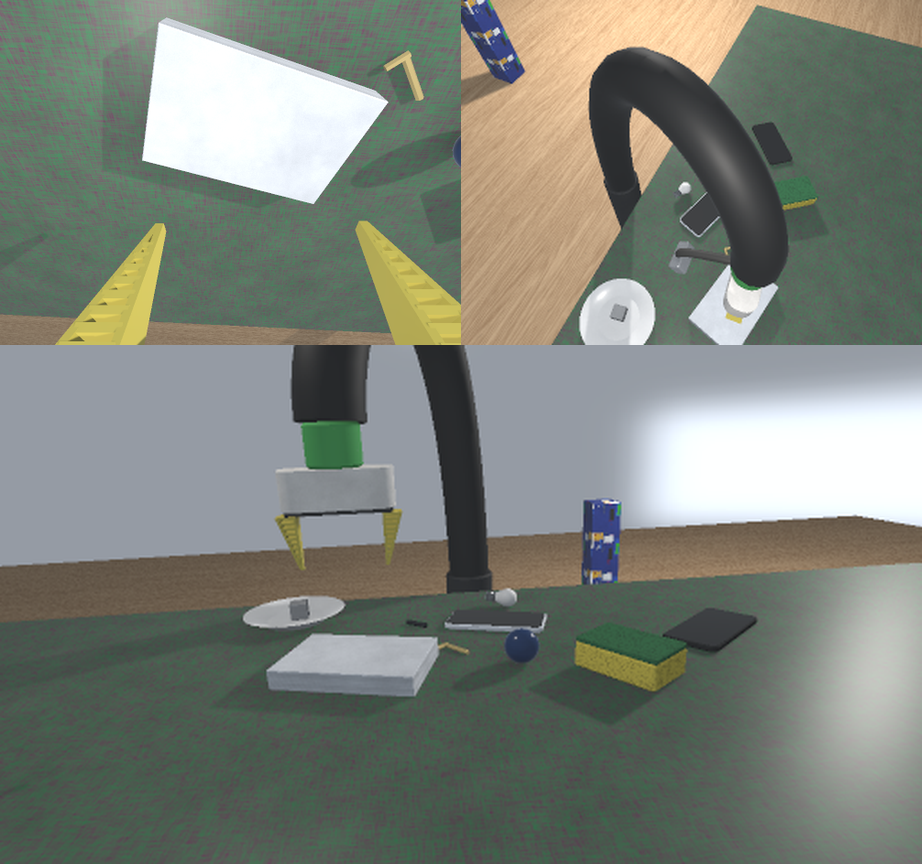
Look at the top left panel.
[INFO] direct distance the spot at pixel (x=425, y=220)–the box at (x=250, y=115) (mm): 264
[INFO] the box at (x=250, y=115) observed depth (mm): 202
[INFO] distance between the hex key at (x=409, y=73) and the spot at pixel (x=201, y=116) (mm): 164
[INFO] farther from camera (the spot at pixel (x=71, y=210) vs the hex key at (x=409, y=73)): spot at pixel (x=71, y=210)
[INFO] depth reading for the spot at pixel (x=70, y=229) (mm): 338
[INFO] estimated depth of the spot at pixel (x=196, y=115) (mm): 203
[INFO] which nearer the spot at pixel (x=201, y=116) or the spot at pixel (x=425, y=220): spot at pixel (x=201, y=116)
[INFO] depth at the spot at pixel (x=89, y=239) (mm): 349
